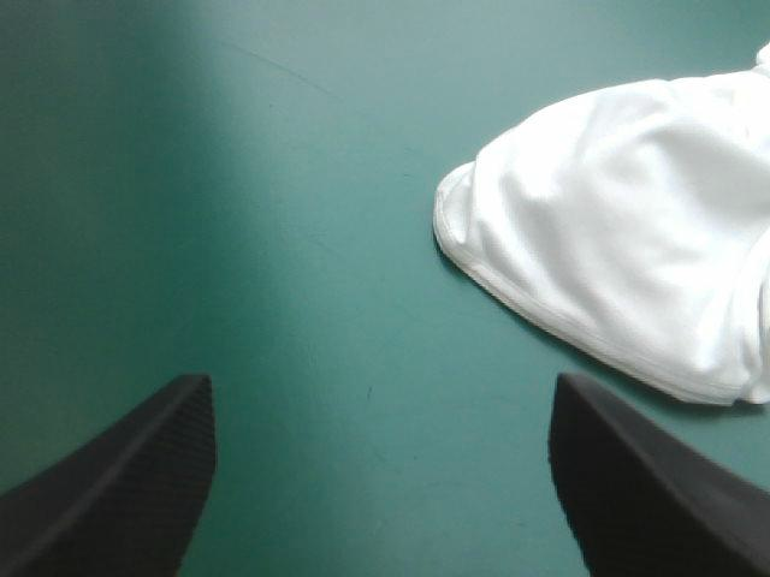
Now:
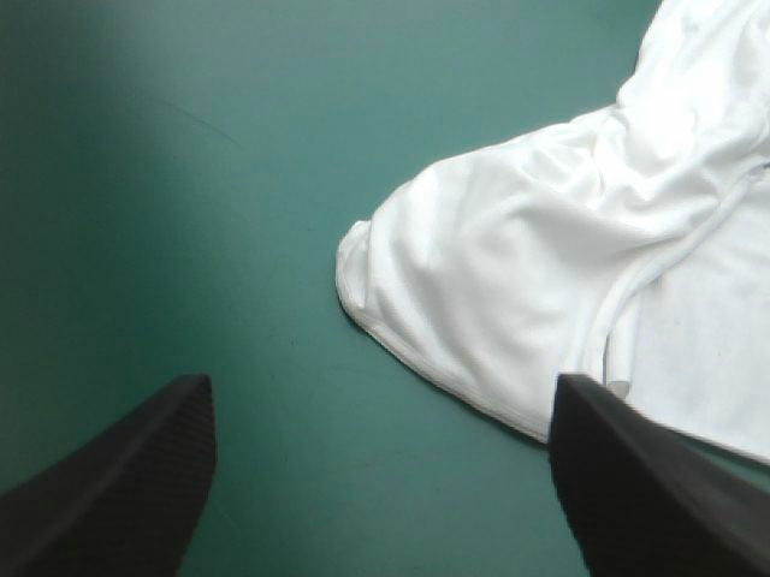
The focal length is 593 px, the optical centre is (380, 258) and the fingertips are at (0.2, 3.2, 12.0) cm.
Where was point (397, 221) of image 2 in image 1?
[506, 156]
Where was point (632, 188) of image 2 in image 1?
out of view
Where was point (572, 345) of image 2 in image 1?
[718, 288]
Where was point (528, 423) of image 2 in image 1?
[663, 373]
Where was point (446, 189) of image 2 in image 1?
[565, 121]
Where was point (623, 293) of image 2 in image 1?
out of view
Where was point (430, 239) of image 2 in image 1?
[544, 171]
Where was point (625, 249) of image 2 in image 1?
out of view
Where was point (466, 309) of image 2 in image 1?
[585, 241]
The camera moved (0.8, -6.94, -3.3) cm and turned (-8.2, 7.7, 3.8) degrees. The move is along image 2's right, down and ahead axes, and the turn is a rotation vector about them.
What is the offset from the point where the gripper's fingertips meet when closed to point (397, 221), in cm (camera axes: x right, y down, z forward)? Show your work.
Same point in image 1: (506, 156)
Lens distortion: small
Without the rotation = (506, 156) rotated by (8.2, -7.7, -3.8) degrees = (418, 63)
Disparity in y = 63 - 221 = -158 px
Pixels from centre = 63 - 258 = -195 px
Depth = (focal length · move down - pixels from centre · move ahead) / disparity = (593 · (-6.94) - (-195) · (-3.3)) / (-158) = (-4115.42 - 643.5) / (-158) = -4758.92 / (-158) = 30.1 cm
Right of the camera = (x - centre x) · depth / focal length = (397 - 380) · 30.1 / 593 = 0.9 cm
Down from the camera = (y - centre y) · depth / focal length = (221 - 258) · 30.1 / 593 = -1.9 cm
From the fingertips = (right, down, depth) - fingertips = (0.9, -1.9, 30.1) - (0.2, 3.2, 12.0) = (0.7, -5.1, 18.1) cm
Would closing now pinch that exact spot? no
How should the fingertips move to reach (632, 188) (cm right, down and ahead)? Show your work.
Same point in image 1: out of view, so can't triangulate
Estimated depth ≈ 30.7 cm
Right of the camera = (x - centre x) · depth / focal length = (632 - 380) · 30.7 / 593 = 13.0 cm
Down from the camera = (y - centre y) · depth / focal length = (188 - 258) · 30.7 / 593 = -3.6 cm
From the fingertips = (right, down, depth) - fingertips = (13.0, -3.6, 30.7) - (0.2, 3.2, 12.0) = (12.8, -6.8, 18.7) cm
Would closing now pinch that exact spot? no
